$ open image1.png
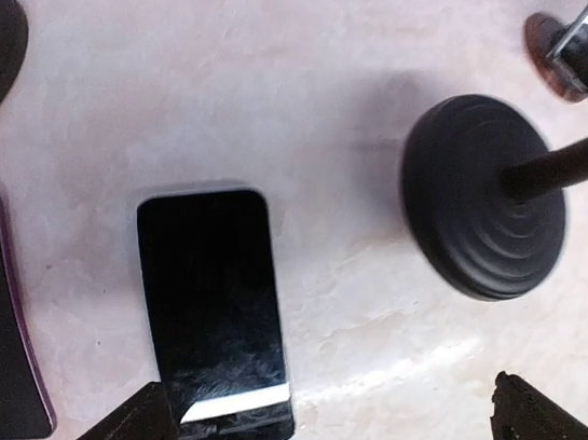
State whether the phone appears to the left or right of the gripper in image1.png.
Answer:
left
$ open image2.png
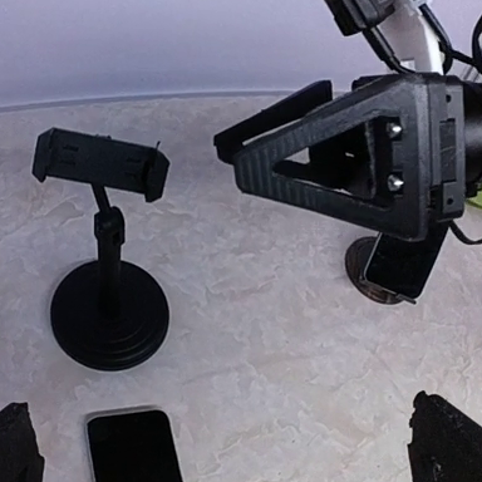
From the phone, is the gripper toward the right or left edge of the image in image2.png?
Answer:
right
